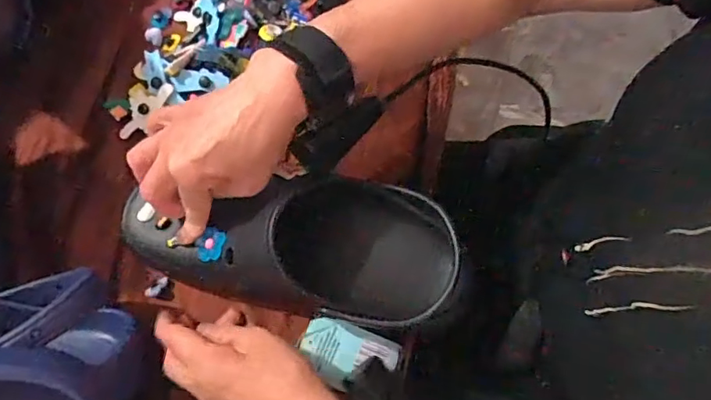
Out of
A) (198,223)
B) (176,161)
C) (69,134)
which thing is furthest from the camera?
(69,134)

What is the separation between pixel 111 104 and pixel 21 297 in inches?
7.34

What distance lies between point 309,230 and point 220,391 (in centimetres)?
12.7

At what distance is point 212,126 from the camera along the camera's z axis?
0.342 meters

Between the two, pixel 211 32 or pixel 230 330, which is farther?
pixel 211 32

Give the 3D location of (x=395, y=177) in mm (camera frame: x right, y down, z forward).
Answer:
(37, -20, 484)

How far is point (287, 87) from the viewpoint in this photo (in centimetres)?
33.9

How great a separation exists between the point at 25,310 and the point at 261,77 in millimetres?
250

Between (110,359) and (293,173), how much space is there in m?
0.203

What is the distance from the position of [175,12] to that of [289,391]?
396mm

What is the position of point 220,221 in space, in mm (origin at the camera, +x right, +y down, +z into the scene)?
(-100, 16, 391)

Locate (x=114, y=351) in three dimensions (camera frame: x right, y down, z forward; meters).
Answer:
(-0.188, 0.118, 0.411)

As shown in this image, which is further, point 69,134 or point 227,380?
point 69,134

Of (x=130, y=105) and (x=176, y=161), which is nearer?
(x=176, y=161)

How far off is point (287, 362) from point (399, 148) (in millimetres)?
217

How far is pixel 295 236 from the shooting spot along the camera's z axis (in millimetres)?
396

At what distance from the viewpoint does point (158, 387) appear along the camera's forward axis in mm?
424

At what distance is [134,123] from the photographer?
0.489 metres

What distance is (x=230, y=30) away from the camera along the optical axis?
49.1 centimetres

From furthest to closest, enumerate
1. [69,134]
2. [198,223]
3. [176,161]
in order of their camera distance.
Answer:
[69,134] → [198,223] → [176,161]

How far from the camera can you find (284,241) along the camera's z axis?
1.291 feet

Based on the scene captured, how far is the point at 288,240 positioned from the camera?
1.294 ft

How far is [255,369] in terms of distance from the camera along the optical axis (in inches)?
13.80
